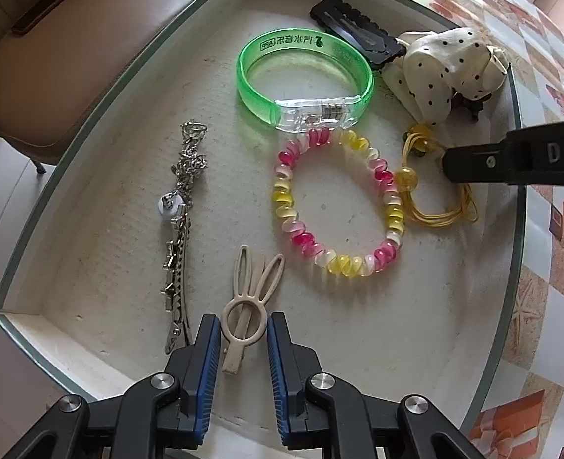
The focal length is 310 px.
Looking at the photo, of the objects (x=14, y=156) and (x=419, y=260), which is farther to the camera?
(x=14, y=156)

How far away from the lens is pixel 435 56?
0.439 feet

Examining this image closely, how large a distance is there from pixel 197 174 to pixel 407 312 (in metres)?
0.123

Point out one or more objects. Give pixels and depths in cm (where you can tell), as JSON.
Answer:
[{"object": "green bangle", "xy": [301, 73]}, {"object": "polka-dot scrunchie", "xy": [441, 63], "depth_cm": 13.4}, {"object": "shallow white-lined tray", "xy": [122, 103], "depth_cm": 12.8}, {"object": "pink-and-yellow bead bracelet", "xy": [284, 198]}, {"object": "beige bunny-ear hair clip", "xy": [242, 322], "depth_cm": 12.7}, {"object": "black hair clip", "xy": [356, 31], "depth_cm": 16.9}]

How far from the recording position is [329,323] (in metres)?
0.133

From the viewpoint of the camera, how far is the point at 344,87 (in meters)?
0.168

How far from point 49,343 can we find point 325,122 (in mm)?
172

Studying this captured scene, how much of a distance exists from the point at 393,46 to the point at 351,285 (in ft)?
0.460

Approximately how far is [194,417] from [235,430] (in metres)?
0.066

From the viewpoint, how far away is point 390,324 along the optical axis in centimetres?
13.6

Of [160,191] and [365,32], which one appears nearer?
[160,191]

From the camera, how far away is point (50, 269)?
0.392ft

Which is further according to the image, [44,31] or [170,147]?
[44,31]

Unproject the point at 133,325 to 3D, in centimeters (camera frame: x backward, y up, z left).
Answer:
(-12.5, -4.4, 6.8)

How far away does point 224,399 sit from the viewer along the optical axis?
0.121m

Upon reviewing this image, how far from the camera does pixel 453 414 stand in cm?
10.7

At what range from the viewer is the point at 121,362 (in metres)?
0.120

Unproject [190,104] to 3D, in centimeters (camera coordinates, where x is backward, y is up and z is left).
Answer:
(-15.7, 7.1, 5.0)
